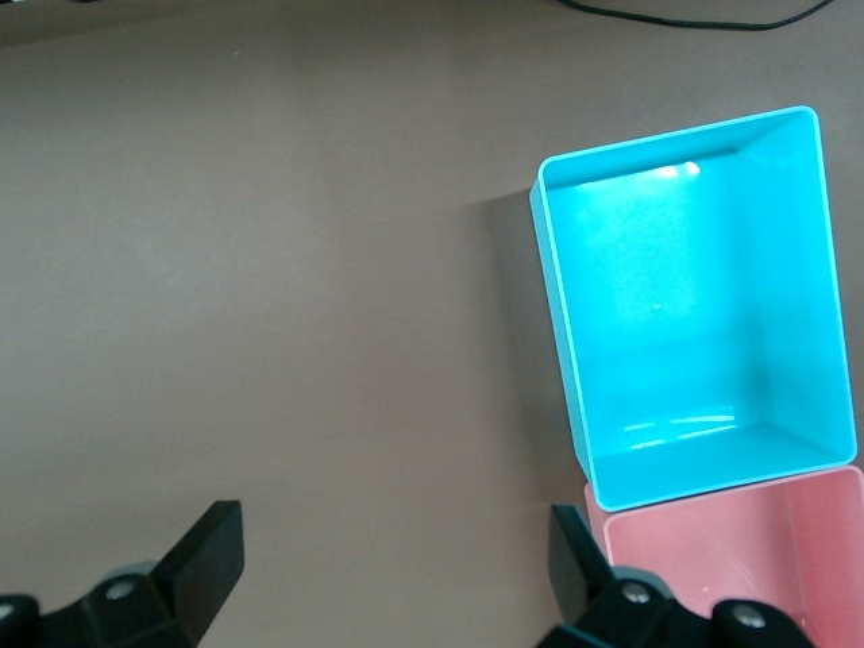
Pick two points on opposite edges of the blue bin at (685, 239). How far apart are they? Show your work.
True size ~ 32.3 cm
Opposite edges: (669, 134), (732, 485)
Size in pixels = sqrt((732 - 669)**2 + (485 - 134)**2) = 357 px
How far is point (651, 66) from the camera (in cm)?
53.1
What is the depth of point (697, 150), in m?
0.51
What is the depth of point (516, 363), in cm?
56.1
